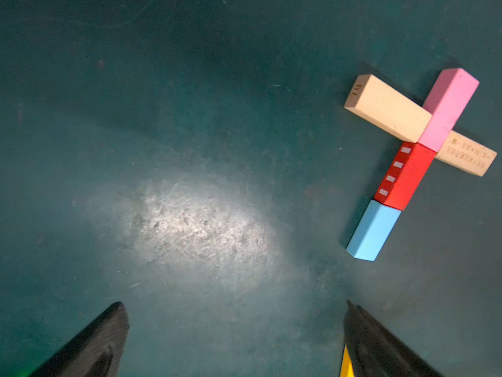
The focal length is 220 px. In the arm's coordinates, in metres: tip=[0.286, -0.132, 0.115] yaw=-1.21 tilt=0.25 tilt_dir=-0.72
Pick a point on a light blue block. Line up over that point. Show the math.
Light blue block: at (380, 217)
Going straight down, the gripper lands at: (208, 214)
Gap right in the picture ≈ 0.161 m
Gap up in the picture ≈ -0.013 m
Picture right, in the arm's axes = (cos(yaw), sin(yaw)) = (cos(-1.21), sin(-1.21)) = (0.353, -0.936)
Picture up, in the arm's axes = (-sin(yaw), cos(yaw)) = (0.936, 0.353)
Move = gap right × picture right + gap up × picture up = 0.161 × (0.353, -0.936) + (-0.013) × (0.936, 0.353) = (0.045, -0.155) m
New position = tip + move = (0.286, -0.132) + (0.045, -0.155) = (0.331, -0.287) m
Distance to move = √(0.045² + (-0.155)²) = 0.161 m
Lined up before moving (within 0.02 m)? 0.161 ≥ 0.02, so no
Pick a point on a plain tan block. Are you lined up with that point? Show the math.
Plain tan block: at (462, 153)
Going straight down, the gripper lands at: (208, 214)
Gap right in the picture ≈ 0.235 m
Gap up in the picture ≈ 0.040 m
Picture right, in the arm's axes = (cos(yaw), sin(yaw)) = (cos(-1.21), sin(-1.21)) = (0.353, -0.936)
Picture up, in the arm's axes = (-sin(yaw), cos(yaw)) = (0.936, 0.353)
Move = gap right × picture right + gap up × picture up = 0.235 × (0.353, -0.936) + 0.040 × (0.936, 0.353) = (0.120, -0.206) m
New position = tip + move = (0.286, -0.132) + (0.120, -0.206) = (0.406, -0.338) m
Distance to move = √(0.120² + (-0.206)²) = 0.238 m
Lined up (within 0.02 m)? 0.238 ≥ 0.02, so no
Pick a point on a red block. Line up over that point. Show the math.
Red block: at (414, 158)
Going straight down, the gripper lands at: (208, 214)
Gap right in the picture ≈ 0.181 m
Gap up in the picture ≈ 0.038 m
Picture right, in the arm's axes = (cos(yaw), sin(yaw)) = (cos(-1.21), sin(-1.21)) = (0.353, -0.936)
Picture up, in the arm's axes = (-sin(yaw), cos(yaw)) = (0.936, 0.353)
Move = gap right × picture right + gap up × picture up = 0.181 × (0.353, -0.936) + 0.038 × (0.936, 0.353) = (0.099, -0.156) m
New position = tip + move = (0.286, -0.132) + (0.099, -0.156) = (0.385, -0.288) m
Distance to move = √(0.099² + (-0.156)²) = 0.185 m
Lined up before moving (within 0.02 m)? 0.185 ≥ 0.02, so no
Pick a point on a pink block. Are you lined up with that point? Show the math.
Pink block: at (455, 85)
Going straight down, the gripper lands at: (208, 214)
Gap right in the picture ≈ 0.203 m
Gap up in the picture ≈ 0.094 m
Picture right, in the arm's axes = (cos(yaw), sin(yaw)) = (cos(-1.21), sin(-1.21)) = (0.353, -0.936)
Picture up, in the arm's axes = (-sin(yaw), cos(yaw)) = (0.936, 0.353)
Move = gap right × picture right + gap up × picture up = 0.203 × (0.353, -0.936) + 0.094 × (0.936, 0.353) = (0.160, -0.157) m
New position = tip + move = (0.286, -0.132) + (0.160, -0.157) = (0.446, -0.289) m
Distance to move = √(0.160² + (-0.157)²) = 0.224 m
Lined up (within 0.02 m)? 0.224 ≥ 0.02, so no
